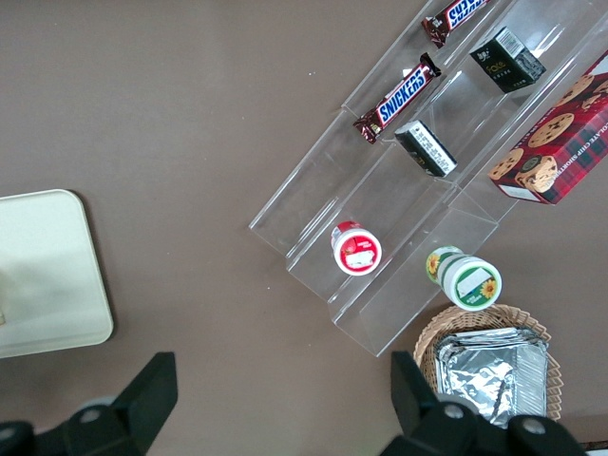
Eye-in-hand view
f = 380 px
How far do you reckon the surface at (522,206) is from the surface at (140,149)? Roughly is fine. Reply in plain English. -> The distance is about 24 inches.
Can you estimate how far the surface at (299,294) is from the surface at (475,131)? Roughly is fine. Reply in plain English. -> Looks like 15 inches.
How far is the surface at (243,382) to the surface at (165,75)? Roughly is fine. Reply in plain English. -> 20 inches or so.
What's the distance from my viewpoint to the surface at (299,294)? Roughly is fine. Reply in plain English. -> About 25 inches from the camera.
